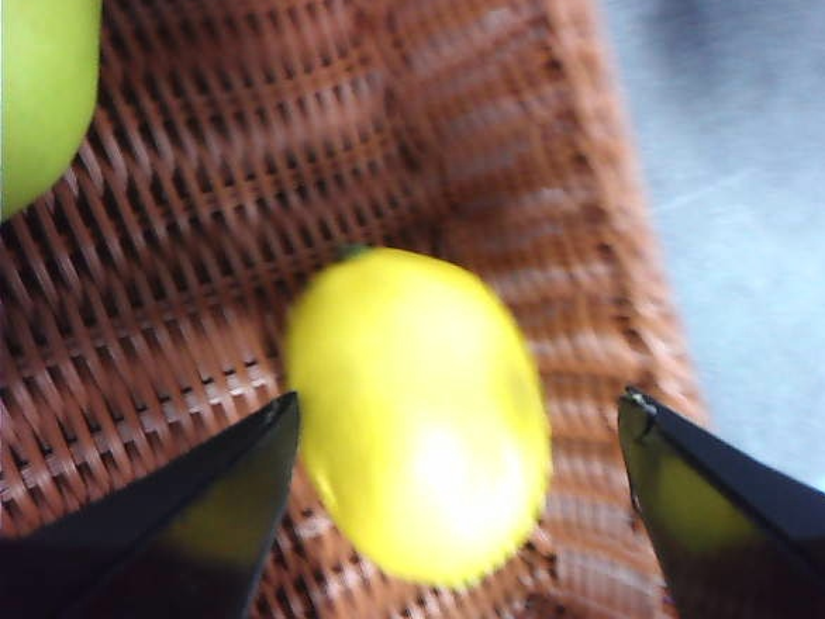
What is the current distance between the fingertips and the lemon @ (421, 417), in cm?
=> 1.0 cm.
